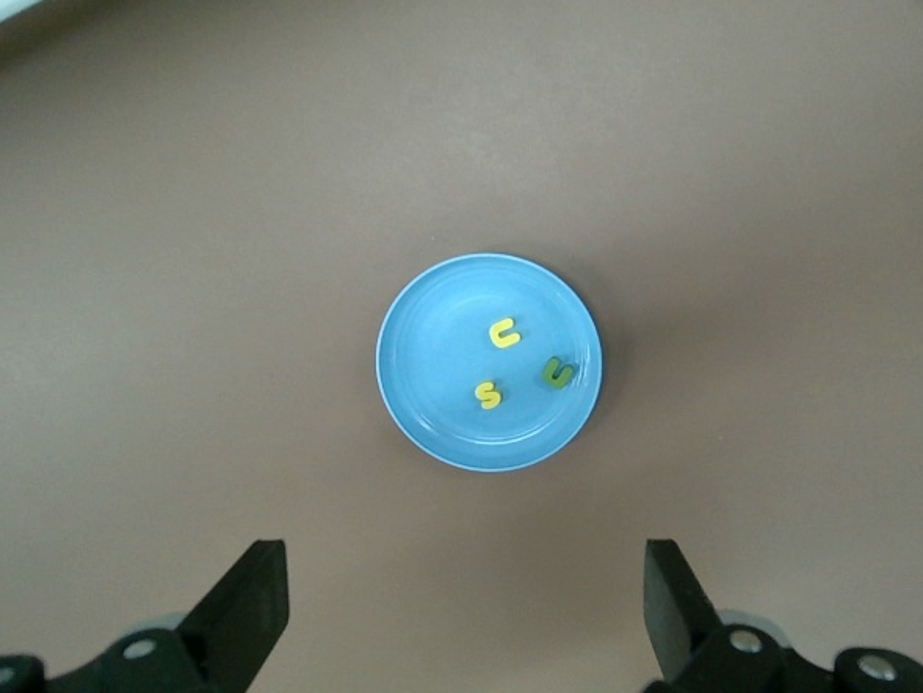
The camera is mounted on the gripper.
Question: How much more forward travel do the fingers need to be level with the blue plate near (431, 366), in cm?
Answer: ~38.8cm

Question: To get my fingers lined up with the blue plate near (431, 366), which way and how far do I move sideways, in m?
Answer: Left 0.058m

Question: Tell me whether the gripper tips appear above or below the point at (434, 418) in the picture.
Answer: Below

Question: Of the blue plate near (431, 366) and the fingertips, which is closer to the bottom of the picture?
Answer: The fingertips

